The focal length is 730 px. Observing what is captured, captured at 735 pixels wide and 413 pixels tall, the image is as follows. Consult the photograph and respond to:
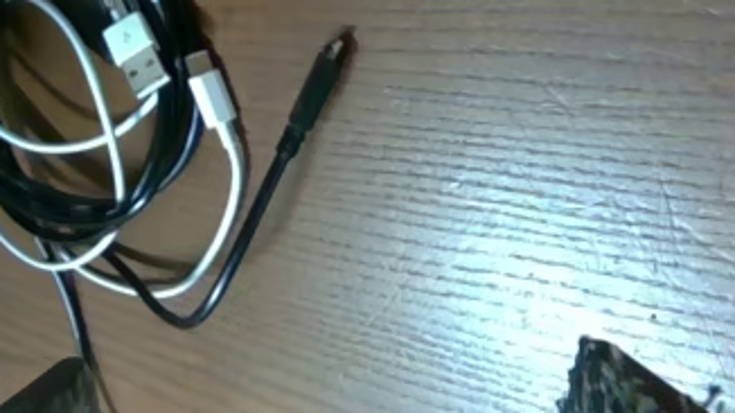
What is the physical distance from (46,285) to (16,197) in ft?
0.17

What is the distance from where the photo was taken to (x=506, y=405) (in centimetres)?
22.6

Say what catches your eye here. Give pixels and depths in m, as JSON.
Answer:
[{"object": "coil", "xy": [75, 118], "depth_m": 0.264}]

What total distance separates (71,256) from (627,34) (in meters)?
0.22

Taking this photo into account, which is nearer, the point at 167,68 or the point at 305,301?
the point at 167,68

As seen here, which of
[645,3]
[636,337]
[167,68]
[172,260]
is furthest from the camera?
[172,260]

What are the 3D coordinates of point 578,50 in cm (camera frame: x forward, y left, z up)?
(17.8, -5.1, 3.8)

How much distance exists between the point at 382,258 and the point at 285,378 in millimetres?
68

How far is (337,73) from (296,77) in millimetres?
15

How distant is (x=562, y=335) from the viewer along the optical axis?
20.9 cm

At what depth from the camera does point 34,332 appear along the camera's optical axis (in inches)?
12.80

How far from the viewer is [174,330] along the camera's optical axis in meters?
0.28

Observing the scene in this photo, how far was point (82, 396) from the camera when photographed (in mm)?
84

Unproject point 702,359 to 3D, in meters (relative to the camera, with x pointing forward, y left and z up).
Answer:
(0.194, -0.084, -0.038)

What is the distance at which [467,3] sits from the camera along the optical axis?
18.5 cm

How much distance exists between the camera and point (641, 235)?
0.19 metres

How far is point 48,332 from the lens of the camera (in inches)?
12.61

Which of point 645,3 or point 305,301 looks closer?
point 645,3
